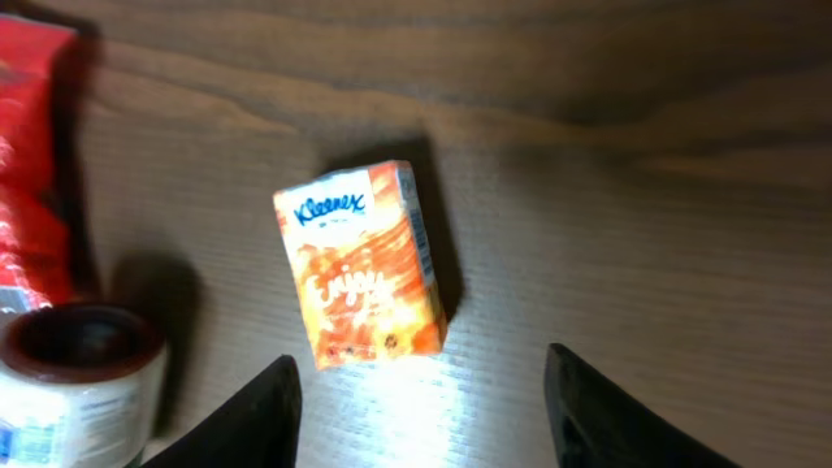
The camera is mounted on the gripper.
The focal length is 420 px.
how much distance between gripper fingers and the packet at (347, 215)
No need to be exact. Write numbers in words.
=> seventy-eight millimetres
